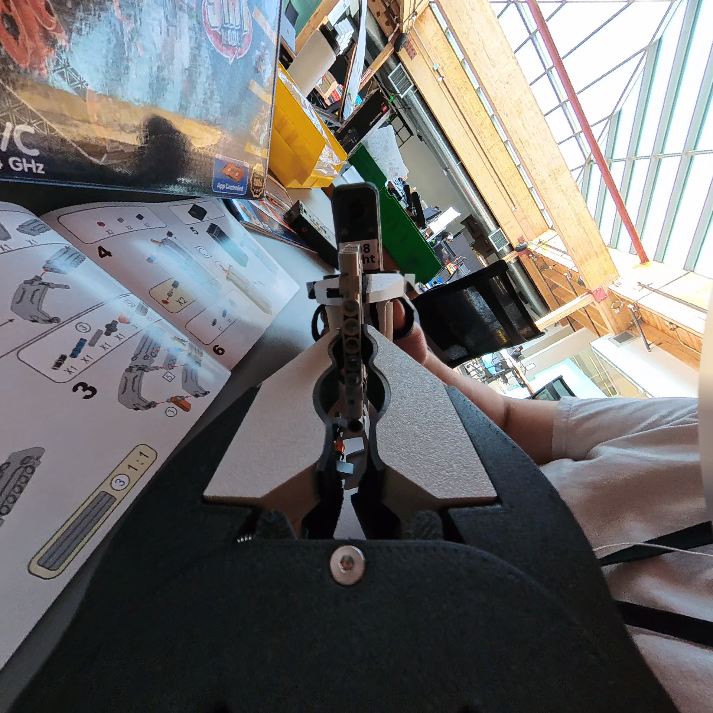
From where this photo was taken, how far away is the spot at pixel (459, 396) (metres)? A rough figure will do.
~0.09 metres
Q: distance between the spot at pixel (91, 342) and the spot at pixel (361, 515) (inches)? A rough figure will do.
~8 inches
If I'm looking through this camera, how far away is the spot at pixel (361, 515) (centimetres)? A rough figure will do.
~23 centimetres
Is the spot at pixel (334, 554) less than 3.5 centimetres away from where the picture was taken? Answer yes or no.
no
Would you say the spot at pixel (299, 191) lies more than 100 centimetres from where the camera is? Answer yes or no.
no
